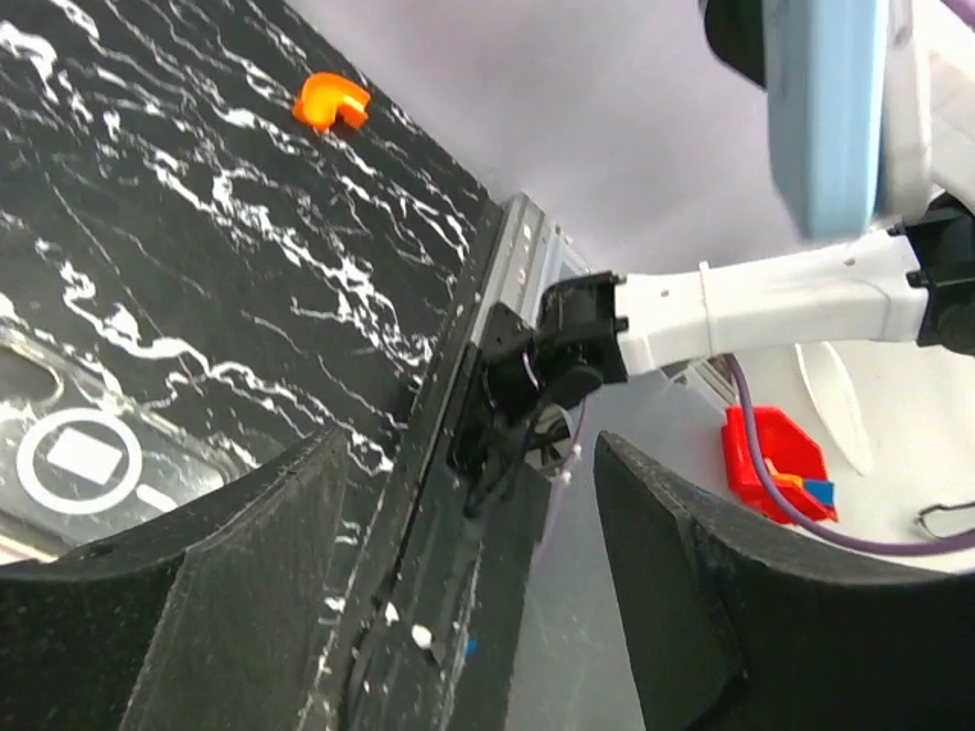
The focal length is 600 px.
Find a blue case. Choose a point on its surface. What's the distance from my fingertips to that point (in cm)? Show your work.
Where the fingertips would meet: pixel (468, 443), depth ~ 14.9 cm
Blue case: pixel (824, 44), depth ~ 13.1 cm
Forward = object depth - fingertip depth = 13.1 - 14.9 = -1.8 cm
Right of the fingertips ~ 7.9 cm
Down from the fingertips ~ -9.0 cm
Straight-line distance = sqrt(forward**2 + right**2 + down**2) = sqrt((-1.8)**2 + 7.9**2 + (-9.0)**2) = 12.1 cm
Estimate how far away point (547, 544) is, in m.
0.52
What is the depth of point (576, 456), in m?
0.60
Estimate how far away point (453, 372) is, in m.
0.53
